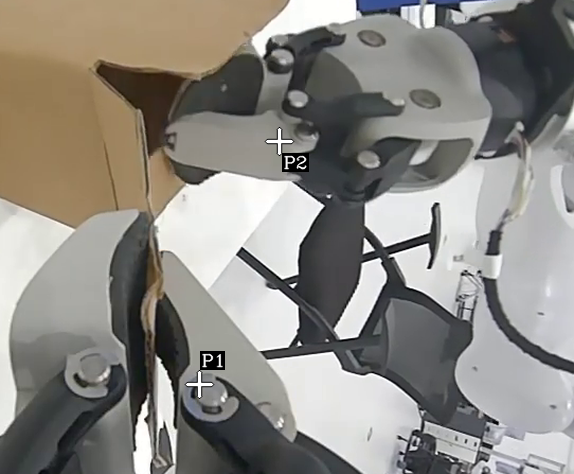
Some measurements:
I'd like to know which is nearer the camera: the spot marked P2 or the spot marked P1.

spot marked P1

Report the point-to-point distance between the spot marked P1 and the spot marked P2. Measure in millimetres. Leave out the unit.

120

